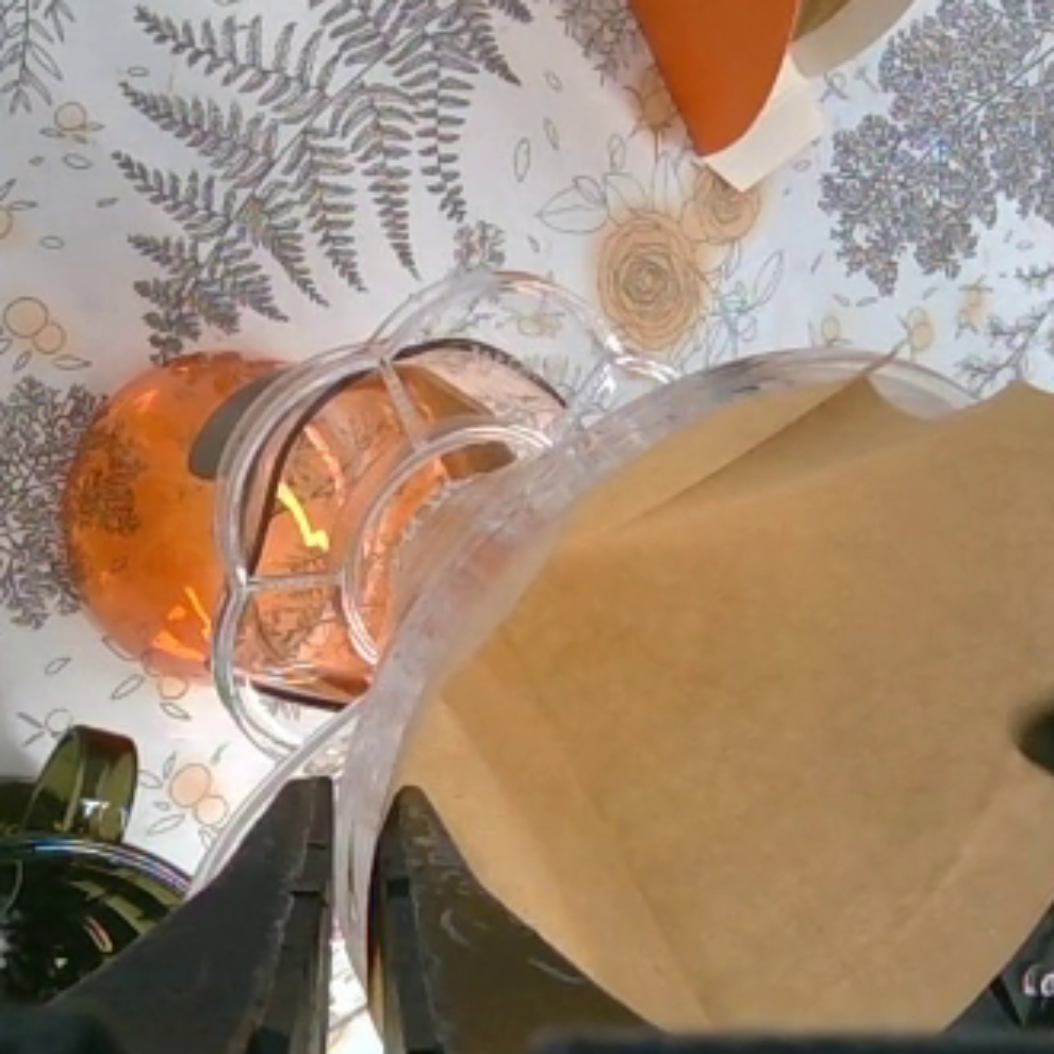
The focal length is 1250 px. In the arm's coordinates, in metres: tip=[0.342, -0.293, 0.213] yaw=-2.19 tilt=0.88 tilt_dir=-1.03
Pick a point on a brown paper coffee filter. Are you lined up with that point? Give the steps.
Brown paper coffee filter: at (723, 755)
Spot straight below the gripper: (35, 661)
Offset right in the image ~ 0.041 m
Offset up in the image ~ 0.007 m (measured parallel to the ground, though from here the point appears below the landing spot)
Image right, in the arm's axes = (cos(yaw), sin(yaw)) = (cos(-2.19), sin(-2.19)) = (-0.580, -0.814)
Image up, in the arm's axes = (-sin(yaw), cos(yaw)) = (0.814, -0.580)
Move = offset right * image right + offset up * image up = 0.041 * (-0.580, -0.814) + 0.007 * (0.814, -0.580) = (-0.018, -0.037) m
New position = tip + move = (0.342, -0.293) + (-0.018, -0.037) = (0.324, -0.330) m
Distance to move = sqrt((-0.018)**2 + (-0.037)**2) = 0.041 m
Lined up (within 0.02 m)? 0.041 >= 0.02, so no
